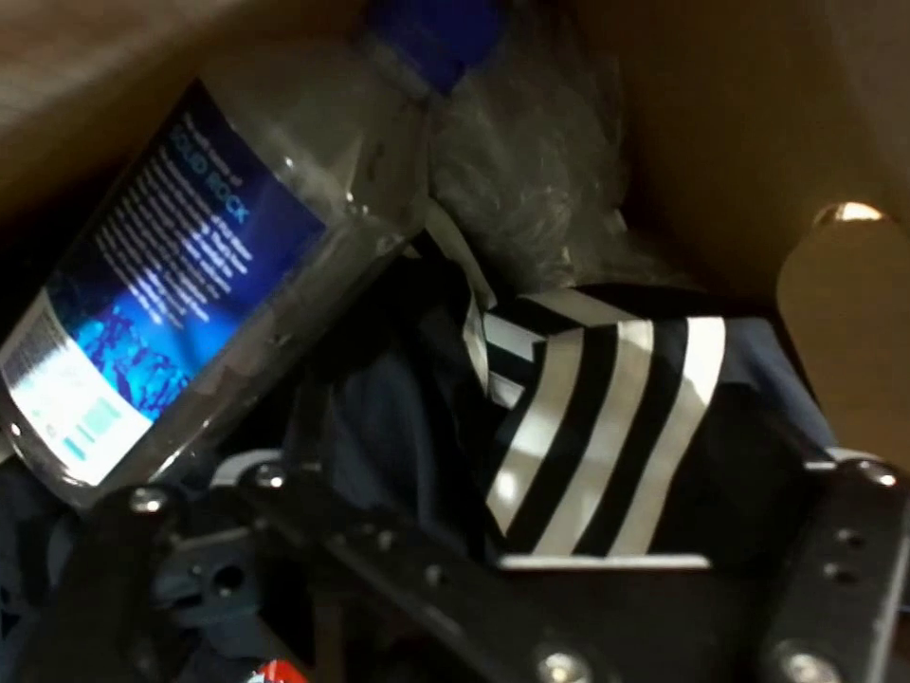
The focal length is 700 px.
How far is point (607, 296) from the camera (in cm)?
23.3
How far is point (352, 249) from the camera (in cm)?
16.8
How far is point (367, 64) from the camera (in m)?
0.163
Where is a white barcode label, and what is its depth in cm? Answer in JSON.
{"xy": [90, 425], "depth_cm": 18.7}
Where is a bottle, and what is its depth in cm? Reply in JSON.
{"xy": [254, 219], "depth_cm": 16.1}
